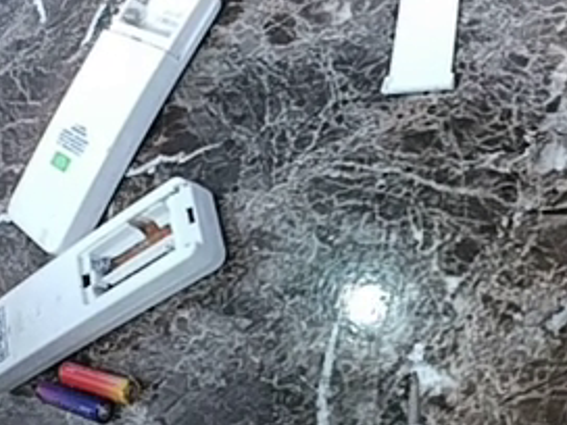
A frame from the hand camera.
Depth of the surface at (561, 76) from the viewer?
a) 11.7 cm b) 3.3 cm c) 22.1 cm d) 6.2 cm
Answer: c
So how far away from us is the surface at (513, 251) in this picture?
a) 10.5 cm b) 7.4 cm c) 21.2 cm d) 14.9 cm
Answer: c
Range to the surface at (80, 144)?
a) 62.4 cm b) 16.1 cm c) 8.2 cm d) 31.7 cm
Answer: d
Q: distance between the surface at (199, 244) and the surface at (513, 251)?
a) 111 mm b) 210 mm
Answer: a
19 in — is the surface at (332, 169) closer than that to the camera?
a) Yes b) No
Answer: a
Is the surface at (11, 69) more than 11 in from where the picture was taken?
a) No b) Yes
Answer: b
